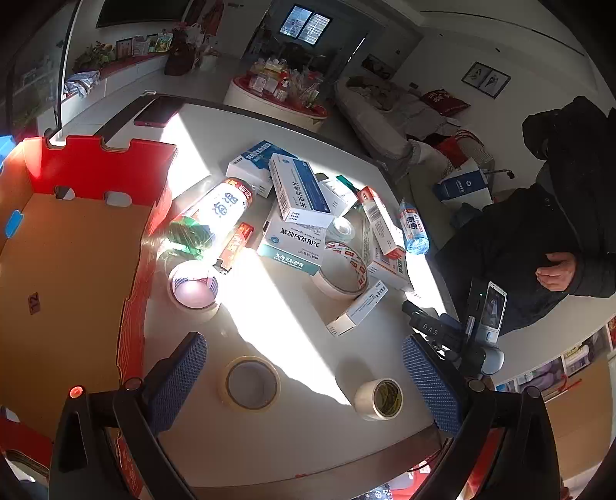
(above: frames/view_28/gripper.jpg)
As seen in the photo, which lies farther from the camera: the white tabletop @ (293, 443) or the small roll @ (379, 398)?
The small roll is further.

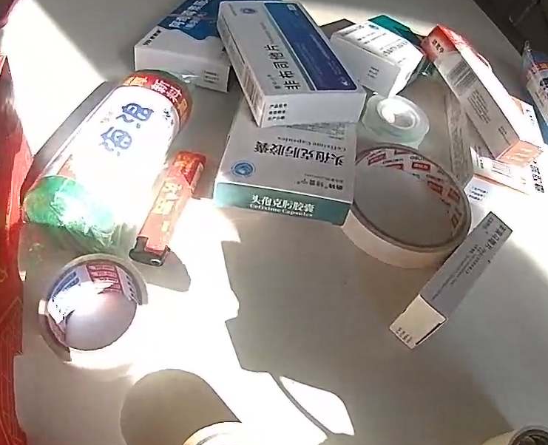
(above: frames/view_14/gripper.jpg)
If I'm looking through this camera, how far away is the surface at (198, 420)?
I'd estimate 179 mm.

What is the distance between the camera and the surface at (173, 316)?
It's 206 mm away.

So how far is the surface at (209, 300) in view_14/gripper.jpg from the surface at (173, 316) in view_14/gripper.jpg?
19 mm

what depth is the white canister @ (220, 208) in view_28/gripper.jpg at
Its depth is about 222 mm.

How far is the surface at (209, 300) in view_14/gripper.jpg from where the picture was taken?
About 214 mm from the camera.

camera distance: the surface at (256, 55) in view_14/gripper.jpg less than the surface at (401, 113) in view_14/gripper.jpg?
Yes.

